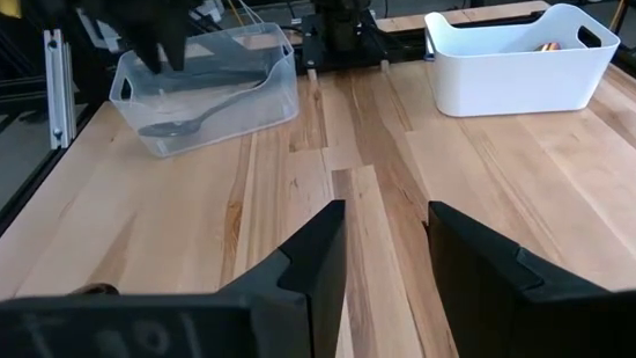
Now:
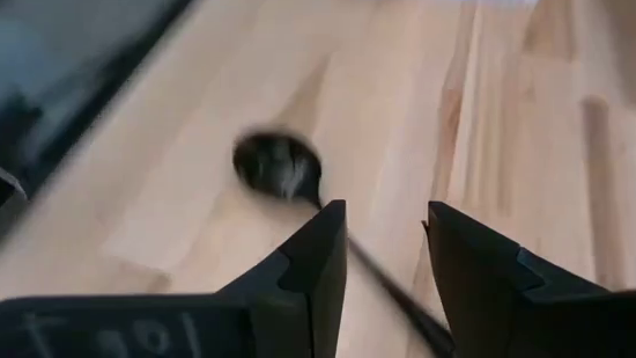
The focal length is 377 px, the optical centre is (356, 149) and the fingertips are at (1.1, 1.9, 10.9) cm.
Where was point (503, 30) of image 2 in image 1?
[273, 143]
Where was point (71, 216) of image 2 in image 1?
out of view
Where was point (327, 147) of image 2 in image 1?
[134, 282]
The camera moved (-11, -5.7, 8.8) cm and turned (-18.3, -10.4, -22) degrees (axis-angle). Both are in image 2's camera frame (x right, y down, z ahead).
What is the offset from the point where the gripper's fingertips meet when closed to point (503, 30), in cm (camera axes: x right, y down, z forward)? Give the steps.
Same point in image 1: (273, 143)
Lens distortion: small
Without the rotation = (273, 143) rotated by (18.3, 10.4, 22) degrees = (371, 2)
Disparity in x = 371 - 503 = -132 px
Pixels from centre = 371 - 356 = 15 px
Depth = (focal length · move right - pixels from centre · move ahead) / disparity = (377 · (-11) - 15 · 8.8) / (-132) = (-4147 - 132) / (-132) = -4279 / (-132) = 32.4 cm
Right of the camera = (x - centre x) · depth / focal length = (503 - 356) · 32.4 / 377 = 12.6 cm
Down from the camera = (y - centre y) · depth / focal length = (30 - 149) · 32.4 / 377 = -10.2 cm
From the fingertips = (right, down, depth) - fingertips = (12.6, -10.2, 32.4) - (1.1, 1.9, 10.9) = (11.5, -12.1, 21.5) cm
Between the fingers? no
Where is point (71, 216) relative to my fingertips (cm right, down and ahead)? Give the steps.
Same point in image 1: out of view, so can't triangulate
Estimated depth ≈ 20.7 cm
Right of the camera ≈ -15.9 cm
Down from the camera ≈ 3.7 cm
From the fingertips = (right, down, depth) - fingertips = (-15.9, 3.7, 20.7) - (1.1, 1.9, 10.9) = (-17.0, 1.8, 9.8) cm
Between the fingers? no
